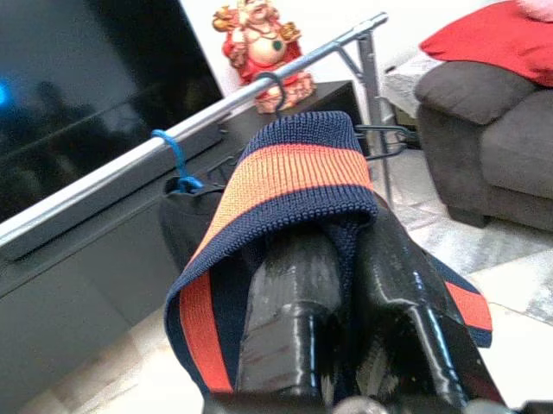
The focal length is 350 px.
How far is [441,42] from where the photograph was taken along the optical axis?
3.422 feet

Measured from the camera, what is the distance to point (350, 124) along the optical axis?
0.284ft

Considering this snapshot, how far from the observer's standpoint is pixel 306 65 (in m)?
0.648

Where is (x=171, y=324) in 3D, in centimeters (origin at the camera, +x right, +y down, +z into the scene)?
(-3.0, 3.5, 9.9)

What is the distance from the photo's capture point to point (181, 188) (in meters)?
0.508

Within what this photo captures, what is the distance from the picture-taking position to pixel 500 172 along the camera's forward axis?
3.115 feet

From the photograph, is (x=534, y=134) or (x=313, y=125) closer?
(x=313, y=125)

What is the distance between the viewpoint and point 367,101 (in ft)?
2.451

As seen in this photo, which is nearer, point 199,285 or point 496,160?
point 199,285

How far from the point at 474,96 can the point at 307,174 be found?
1037 mm

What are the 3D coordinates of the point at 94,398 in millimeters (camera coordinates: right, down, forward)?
(-644, 692, 1210)

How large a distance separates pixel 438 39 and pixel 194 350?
1202 mm

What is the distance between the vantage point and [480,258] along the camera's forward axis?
1089 mm

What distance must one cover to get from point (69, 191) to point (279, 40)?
1078 mm

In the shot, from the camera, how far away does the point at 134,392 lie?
3.835 feet

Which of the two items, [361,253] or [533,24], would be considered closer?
[361,253]

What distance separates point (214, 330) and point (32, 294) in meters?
1.036

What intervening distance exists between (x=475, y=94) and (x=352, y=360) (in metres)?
1.048

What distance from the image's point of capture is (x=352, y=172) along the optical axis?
0.071 m

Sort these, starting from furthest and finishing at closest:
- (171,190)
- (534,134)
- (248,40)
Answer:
(248,40)
(534,134)
(171,190)

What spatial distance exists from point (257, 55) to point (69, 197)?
103.1 cm

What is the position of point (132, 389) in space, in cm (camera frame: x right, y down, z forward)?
(-49.7, 64.4, 117.9)

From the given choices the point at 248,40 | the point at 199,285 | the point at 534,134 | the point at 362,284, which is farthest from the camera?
the point at 248,40
